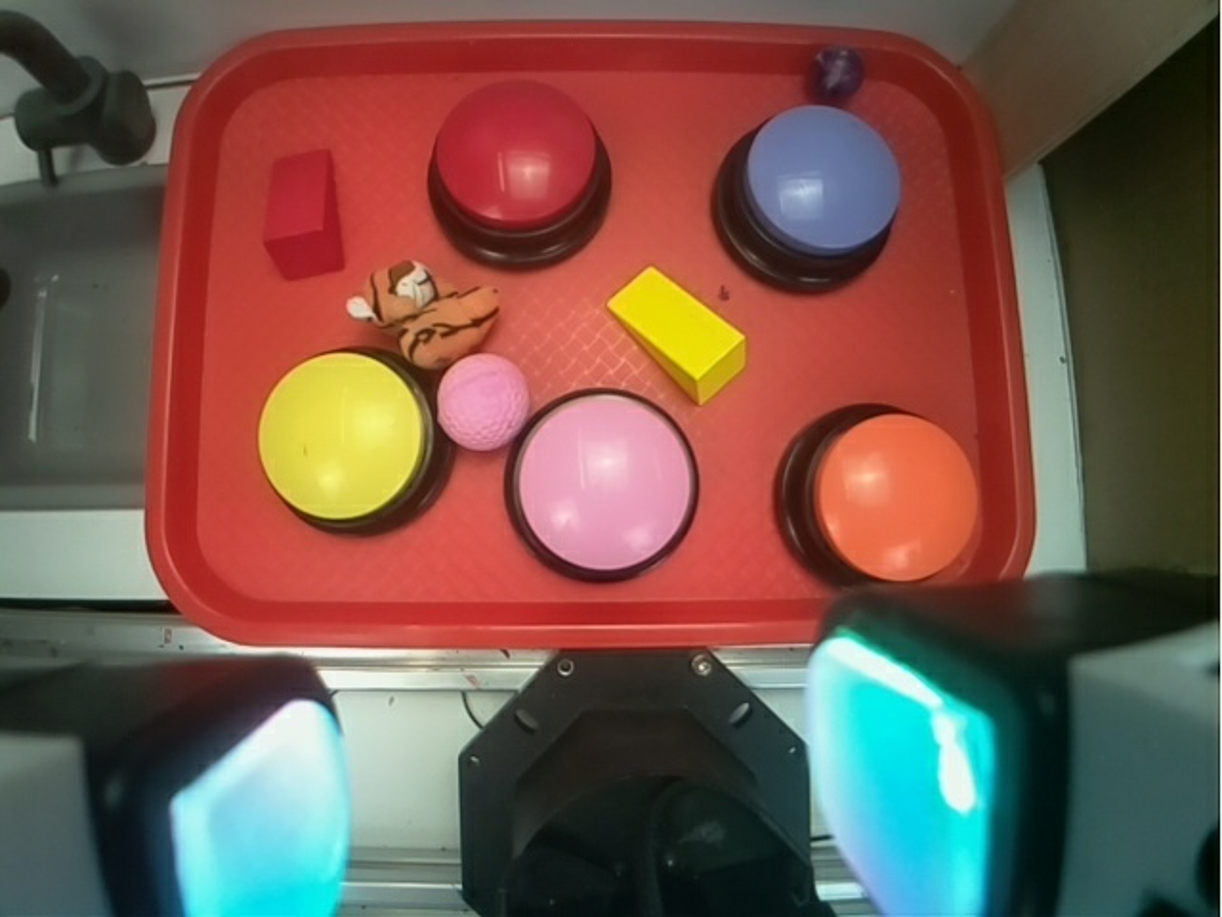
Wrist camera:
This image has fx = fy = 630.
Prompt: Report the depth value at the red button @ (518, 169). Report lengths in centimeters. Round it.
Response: That's 27 centimeters.

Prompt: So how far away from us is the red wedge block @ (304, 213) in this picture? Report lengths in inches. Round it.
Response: Close to 11 inches.

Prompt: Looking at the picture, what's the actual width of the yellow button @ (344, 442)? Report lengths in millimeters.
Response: Looks like 73 millimeters.

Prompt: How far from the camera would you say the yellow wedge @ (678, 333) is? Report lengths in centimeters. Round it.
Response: Roughly 29 centimeters from the viewpoint.

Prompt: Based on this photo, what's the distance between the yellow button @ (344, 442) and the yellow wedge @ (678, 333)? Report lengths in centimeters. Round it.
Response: Best guess: 15 centimeters.

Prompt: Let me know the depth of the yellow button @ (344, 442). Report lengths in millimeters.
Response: Around 257 millimeters.

